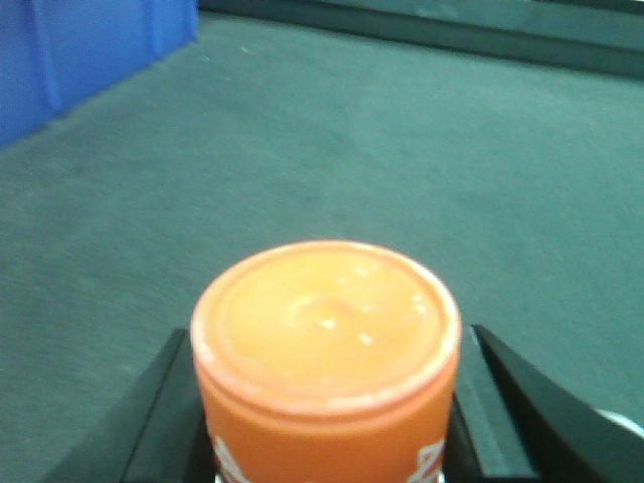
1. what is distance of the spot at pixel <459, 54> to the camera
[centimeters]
76.5
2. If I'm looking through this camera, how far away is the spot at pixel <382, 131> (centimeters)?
51.9
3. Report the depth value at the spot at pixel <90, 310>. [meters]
0.285
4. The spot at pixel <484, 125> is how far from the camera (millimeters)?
552
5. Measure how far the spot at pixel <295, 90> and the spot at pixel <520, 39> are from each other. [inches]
14.8
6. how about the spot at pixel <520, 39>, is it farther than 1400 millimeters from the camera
No
